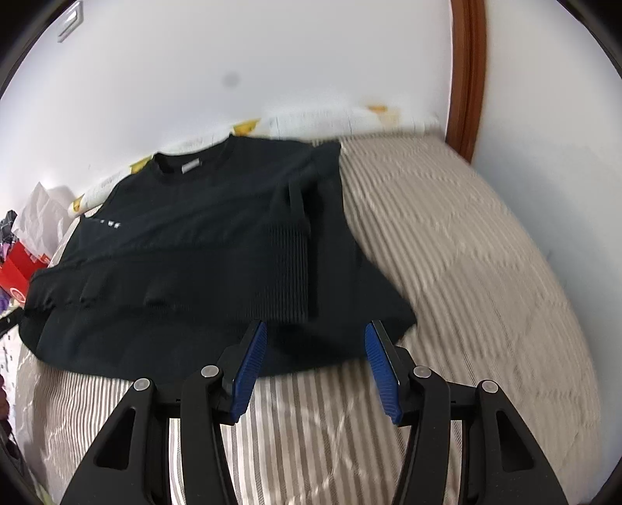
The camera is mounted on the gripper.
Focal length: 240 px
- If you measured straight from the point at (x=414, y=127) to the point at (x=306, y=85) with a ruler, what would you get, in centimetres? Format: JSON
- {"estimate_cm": 22.7}
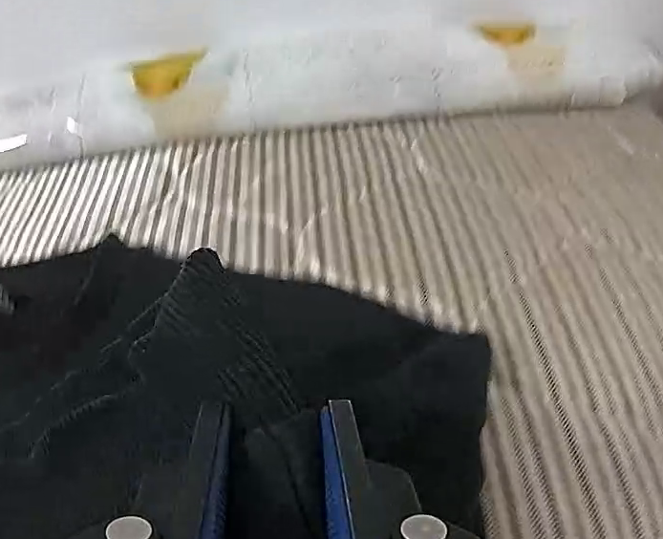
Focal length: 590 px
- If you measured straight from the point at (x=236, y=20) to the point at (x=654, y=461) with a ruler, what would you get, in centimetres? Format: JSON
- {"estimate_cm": 38.7}
